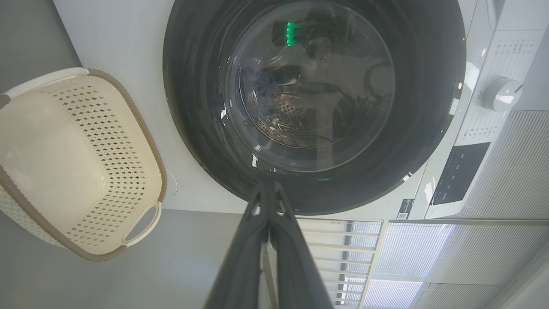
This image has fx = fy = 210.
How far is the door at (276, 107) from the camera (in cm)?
34.4
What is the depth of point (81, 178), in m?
0.43
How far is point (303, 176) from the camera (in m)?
0.43
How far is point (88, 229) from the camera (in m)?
0.39
